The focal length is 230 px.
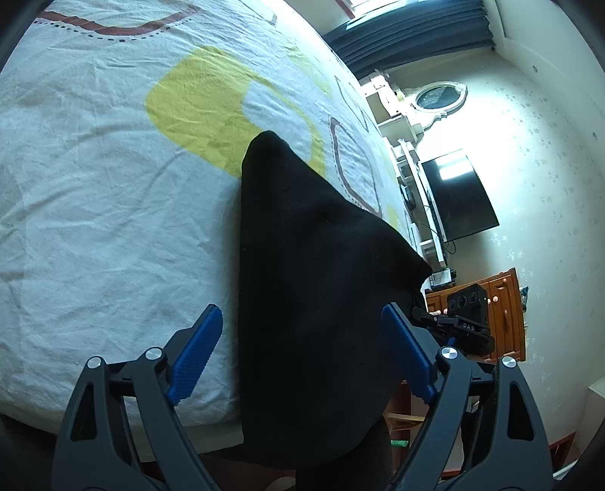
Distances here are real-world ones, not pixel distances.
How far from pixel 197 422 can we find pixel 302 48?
2.723 feet

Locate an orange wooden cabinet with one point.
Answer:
[503,298]

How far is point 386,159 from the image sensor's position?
3.023 ft

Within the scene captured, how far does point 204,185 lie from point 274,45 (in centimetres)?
43.1

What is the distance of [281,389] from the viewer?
0.127 meters

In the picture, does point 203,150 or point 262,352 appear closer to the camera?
point 262,352

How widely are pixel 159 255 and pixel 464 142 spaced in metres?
2.671

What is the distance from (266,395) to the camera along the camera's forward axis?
121 millimetres

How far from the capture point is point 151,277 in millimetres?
104

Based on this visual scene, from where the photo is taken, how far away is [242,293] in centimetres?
14.2

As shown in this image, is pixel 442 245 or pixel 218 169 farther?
pixel 442 245

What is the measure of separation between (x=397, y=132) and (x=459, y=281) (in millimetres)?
1575

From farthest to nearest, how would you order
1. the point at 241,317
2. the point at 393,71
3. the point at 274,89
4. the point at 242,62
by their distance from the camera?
the point at 393,71
the point at 274,89
the point at 242,62
the point at 241,317

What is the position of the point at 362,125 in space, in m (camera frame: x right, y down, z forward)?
(0.216, -0.428, 0.746)

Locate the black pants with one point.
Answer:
[318,272]

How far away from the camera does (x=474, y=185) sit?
1515mm

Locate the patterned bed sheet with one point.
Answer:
[95, 189]

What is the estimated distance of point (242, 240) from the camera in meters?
0.153

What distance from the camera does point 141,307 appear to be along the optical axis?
0.308 ft

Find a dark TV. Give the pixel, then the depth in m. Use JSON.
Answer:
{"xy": [458, 196], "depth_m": 1.589}

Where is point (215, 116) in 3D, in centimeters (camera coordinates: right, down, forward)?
(-7.8, -11.5, 17.5)
